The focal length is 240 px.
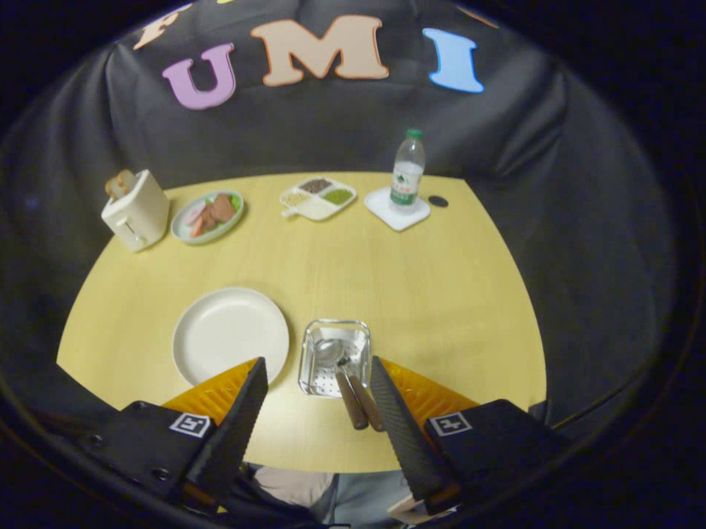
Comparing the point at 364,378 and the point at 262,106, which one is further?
the point at 262,106

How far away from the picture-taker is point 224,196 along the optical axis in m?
0.571

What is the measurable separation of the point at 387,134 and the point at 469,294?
536 millimetres

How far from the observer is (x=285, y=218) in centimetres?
55.0

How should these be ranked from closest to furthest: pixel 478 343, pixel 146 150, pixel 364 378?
pixel 364 378
pixel 478 343
pixel 146 150

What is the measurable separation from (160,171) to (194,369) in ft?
3.059

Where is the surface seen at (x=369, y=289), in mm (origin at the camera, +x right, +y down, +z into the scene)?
(29, 48, 414)

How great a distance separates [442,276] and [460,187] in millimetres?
418

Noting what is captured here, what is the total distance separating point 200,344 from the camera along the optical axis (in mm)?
322

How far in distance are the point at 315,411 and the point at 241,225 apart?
1.618 ft

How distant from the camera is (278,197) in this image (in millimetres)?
620

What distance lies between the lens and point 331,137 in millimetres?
617

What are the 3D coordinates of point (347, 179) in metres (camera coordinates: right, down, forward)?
(-0.011, -0.290, 0.677)

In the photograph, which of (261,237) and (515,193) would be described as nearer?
(261,237)

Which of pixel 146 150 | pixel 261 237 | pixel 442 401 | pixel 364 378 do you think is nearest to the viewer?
pixel 442 401

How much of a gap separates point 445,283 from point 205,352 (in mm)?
440

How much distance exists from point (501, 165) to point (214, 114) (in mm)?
921

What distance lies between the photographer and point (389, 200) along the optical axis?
1.893 feet

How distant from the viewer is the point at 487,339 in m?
0.343

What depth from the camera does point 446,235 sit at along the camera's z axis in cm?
51.2

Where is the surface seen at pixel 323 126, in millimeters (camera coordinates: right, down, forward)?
(-72, -461, 584)

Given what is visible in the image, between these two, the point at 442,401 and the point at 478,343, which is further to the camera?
the point at 478,343

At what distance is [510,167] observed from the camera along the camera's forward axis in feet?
1.976
